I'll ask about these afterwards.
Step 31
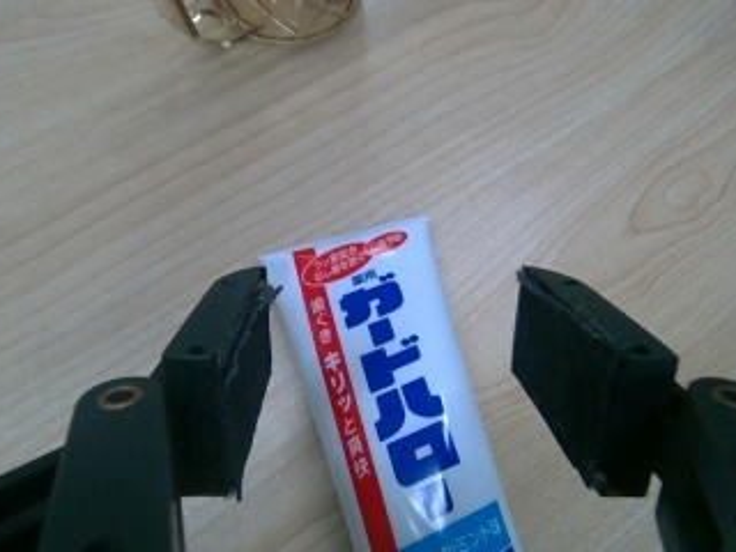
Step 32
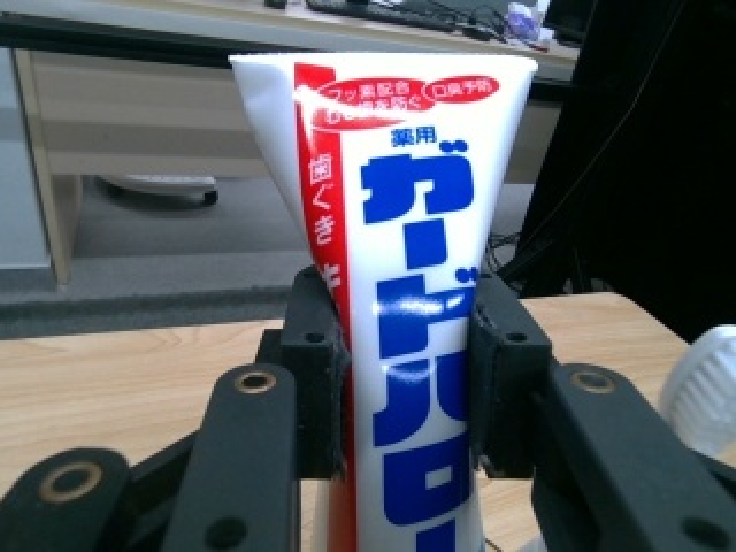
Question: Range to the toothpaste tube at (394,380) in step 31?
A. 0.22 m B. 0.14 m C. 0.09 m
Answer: B

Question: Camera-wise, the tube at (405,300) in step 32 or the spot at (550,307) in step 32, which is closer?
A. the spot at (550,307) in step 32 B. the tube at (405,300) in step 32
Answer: B

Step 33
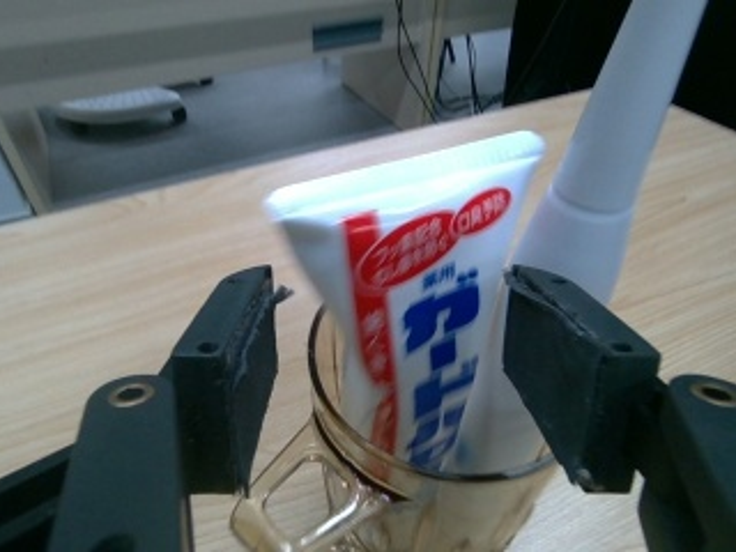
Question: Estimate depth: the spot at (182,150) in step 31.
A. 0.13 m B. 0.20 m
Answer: B

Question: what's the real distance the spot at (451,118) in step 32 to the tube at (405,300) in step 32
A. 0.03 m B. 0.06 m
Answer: A

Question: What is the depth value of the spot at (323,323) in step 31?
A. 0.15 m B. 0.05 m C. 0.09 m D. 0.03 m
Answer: A

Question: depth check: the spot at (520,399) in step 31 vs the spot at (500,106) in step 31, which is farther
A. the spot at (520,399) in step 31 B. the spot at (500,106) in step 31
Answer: B

